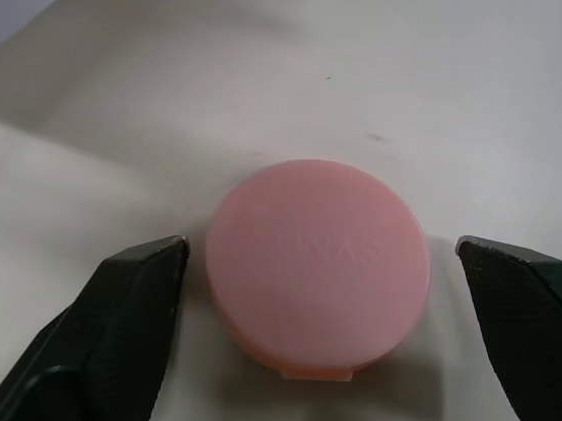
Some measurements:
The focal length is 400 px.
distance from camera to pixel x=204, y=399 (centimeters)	8.7
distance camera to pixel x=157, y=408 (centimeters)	8.7
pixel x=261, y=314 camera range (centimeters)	8.3
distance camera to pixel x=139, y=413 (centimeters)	6.8
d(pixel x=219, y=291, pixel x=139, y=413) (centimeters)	2.7
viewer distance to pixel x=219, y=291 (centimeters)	8.5
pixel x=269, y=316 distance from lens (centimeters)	8.3
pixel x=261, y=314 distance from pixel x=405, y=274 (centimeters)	3.3
